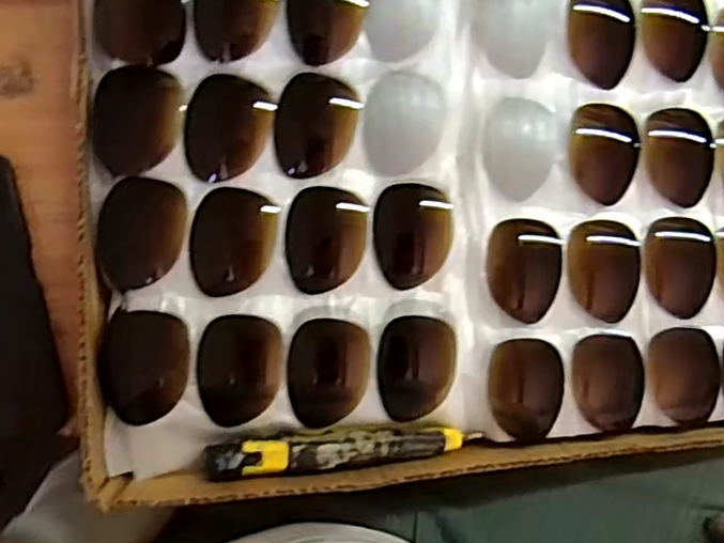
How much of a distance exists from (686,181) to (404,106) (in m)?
0.19

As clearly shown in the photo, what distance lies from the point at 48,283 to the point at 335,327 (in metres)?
0.17

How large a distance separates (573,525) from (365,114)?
0.28 metres

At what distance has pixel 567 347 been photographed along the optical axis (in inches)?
16.48

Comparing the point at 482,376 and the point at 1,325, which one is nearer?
the point at 482,376

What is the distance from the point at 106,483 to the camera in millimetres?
414

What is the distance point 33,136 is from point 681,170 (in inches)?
15.92

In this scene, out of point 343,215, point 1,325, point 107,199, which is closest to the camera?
point 107,199

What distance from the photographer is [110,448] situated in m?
0.41

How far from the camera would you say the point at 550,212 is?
1.379 ft

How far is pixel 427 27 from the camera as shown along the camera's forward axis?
1.346 feet

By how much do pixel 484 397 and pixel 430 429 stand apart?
1.50 inches

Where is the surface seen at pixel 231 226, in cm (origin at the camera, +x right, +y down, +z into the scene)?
(-7.6, -2.9, 43.5)

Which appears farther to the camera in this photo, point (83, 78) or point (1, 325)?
point (1, 325)

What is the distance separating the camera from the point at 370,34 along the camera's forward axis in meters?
0.41

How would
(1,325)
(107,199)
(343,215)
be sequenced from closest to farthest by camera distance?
1. (107,199)
2. (343,215)
3. (1,325)

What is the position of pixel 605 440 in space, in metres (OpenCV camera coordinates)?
(0.147, 0.100, 0.422)

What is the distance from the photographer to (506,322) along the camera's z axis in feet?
1.38

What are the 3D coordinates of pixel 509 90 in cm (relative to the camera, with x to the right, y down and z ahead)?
(9.0, -11.1, 41.9)

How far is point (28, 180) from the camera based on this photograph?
435 millimetres

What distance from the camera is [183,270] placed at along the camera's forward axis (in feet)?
1.33

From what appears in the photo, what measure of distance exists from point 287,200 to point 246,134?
0.06m
